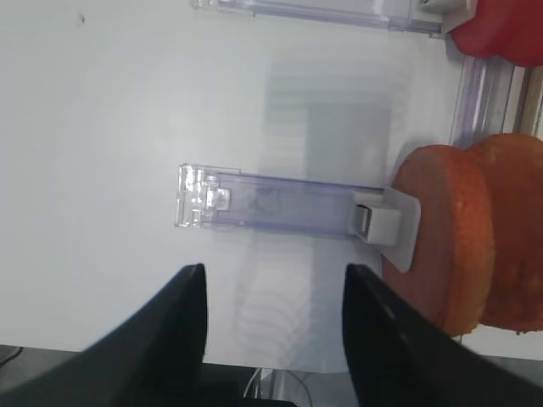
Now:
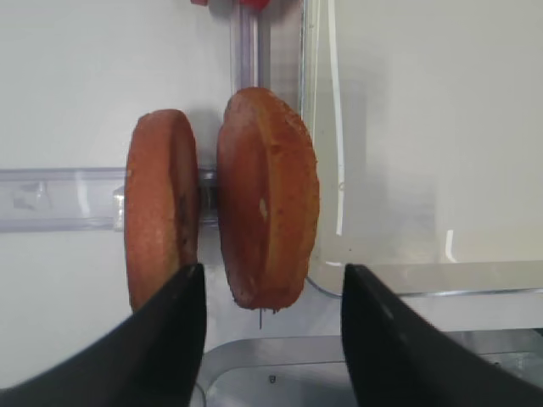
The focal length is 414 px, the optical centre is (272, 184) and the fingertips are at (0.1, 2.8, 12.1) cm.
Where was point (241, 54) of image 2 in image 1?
[468, 95]
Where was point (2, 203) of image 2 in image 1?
[240, 202]
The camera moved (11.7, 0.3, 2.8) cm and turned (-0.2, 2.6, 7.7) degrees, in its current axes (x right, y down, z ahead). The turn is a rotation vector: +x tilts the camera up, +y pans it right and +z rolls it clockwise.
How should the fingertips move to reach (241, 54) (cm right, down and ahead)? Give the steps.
Match in image 1: (468, 95)
Lens distortion: small
With the camera's turn undone = (468, 95) rotated by (0.2, -2.6, -7.7) degrees = (432, 71)
Disparity in x = 432 − 241 = 191 px
Pixels from centre = 432 − 272 = 160 px
Depth = (focal length × move right − pixels from centre × move ahead) / disparity = (414 × 11.7 − 160 × 2.8) / 191 = (4843.8 − 448) / 191 = 4395.8 / 191 = 23.0 cm
Right of the camera = (x − centre x) × depth / focal length = (241 − 272) × 23.0 / 414 = -1.7 cm
Down from the camera = (y − centre y) × depth / focal length = (54 − 184) × 23.0 / 414 = -7.2 cm
From the fingertips = (right, down, depth) − fingertips = (-1.7, -7.2, 23.0) − (0.1, 2.8, 12.1) = (-1.8, -10.0, 10.9) cm
If I closed now, would that point be between the fingertips? no
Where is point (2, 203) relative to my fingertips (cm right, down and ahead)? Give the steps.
Match in image 1: (240, 202)
Lens distortion: small
With the camera's turn undone = (240, 202) rotated by (0.2, -2.6, -7.7) degrees = (224, 206)
Disparity in x = 224 − 2 = 222 px
Pixels from centre = 224 − 272 = -48 px
Depth = (focal length × move right − pixels from centre × move ahead) / disparity = (414 × 11.7 − (-48) × 2.8) / 222 = (4843.8 − (-134.4)) / 222 = 4978.2 / 222 = 22.4 cm
Right of the camera ≈ -14.4 cm
Down from the camera ≈ 1.0 cm
From the fingertips = (right, down, depth) − fingertips = (-14.4, 1.0, 22.4) − (0.1, 2.8, 12.1) = (-14.5, -1.8, 10.3) cm
If I closed now, would that point be between the fingertips? no
